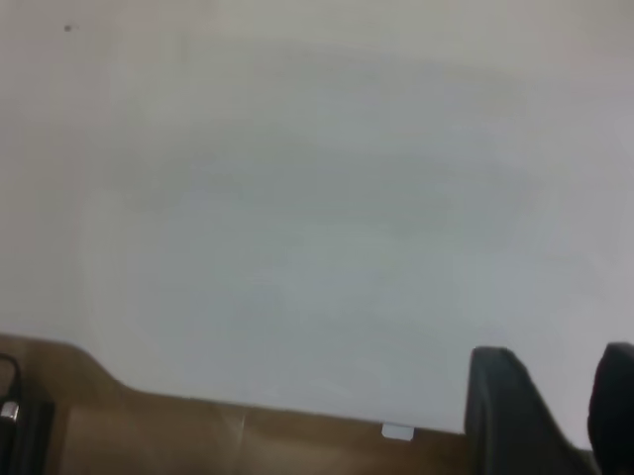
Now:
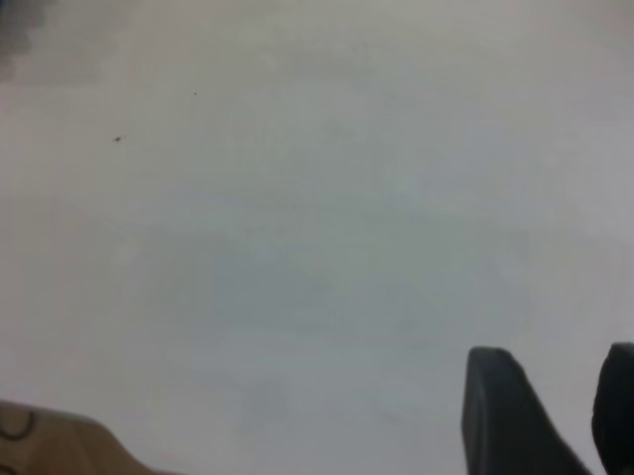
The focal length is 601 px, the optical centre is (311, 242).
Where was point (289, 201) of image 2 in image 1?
[264, 97]
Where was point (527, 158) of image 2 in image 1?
[528, 36]
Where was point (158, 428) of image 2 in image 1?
[140, 351]
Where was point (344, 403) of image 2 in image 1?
[331, 316]
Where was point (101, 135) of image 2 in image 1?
[45, 24]
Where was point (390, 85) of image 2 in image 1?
out of view
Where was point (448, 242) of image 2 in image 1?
[439, 139]
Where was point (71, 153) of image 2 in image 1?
[14, 49]
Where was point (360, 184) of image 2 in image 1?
[342, 74]
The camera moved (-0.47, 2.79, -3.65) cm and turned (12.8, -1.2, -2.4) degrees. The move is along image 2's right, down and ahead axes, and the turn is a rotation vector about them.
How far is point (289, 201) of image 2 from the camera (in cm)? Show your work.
Same point in image 1: (264, 97)
Lens distortion: small
Corrected for the turn = (264, 97) rotated by (-12.8, 1.2, 2.4) degrees = (281, 233)
Parallax in y = 233 - 201 = 32 px
Pixels from centre = 233 - 242 = -9 px
Depth = (focal length · move down - pixels from centre · move ahead) / parallax = (601 · 2.79 - (-9) · (-3.65)) / 32 = (1676.79 - 32.85) / 32 = 1643.94 / 32 = 51.4 cm
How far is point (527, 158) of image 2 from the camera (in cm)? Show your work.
Same point in image 1: (528, 36)
Lens distortion: small
Corrected for the turn = (528, 36) rotated by (-12.8, 1.2, 2.4) degrees = (537, 186)
Parallax in y = 186 - 158 = 28 px
Pixels from centre = 186 - 242 = -56 px
Depth = (focal length · move down - pixels from centre · move ahead) / parallax = (601 · 2.79 - (-56) · (-3.65)) / 28 = (1676.79 - 204.4) / 28 = 1472.39 / 28 = 52.6 cm
